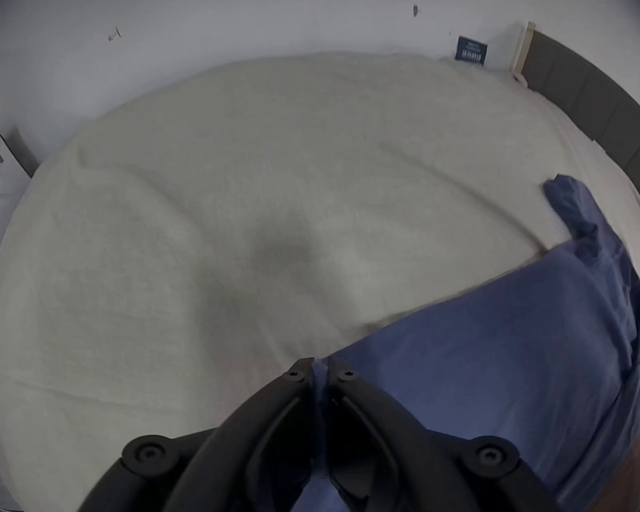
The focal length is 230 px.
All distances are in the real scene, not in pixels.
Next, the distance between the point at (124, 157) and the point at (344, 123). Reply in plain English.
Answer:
Around 34.9 centimetres, point to point.
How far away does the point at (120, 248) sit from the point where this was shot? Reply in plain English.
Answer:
Roughly 19.0 centimetres from the viewpoint.
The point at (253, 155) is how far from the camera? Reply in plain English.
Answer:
It's roughly 24.5 centimetres from the lens.
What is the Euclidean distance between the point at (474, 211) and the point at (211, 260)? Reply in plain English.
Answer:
The distance is about 25.5 centimetres.
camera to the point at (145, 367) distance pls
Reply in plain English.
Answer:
Its depth is about 13.9 centimetres.
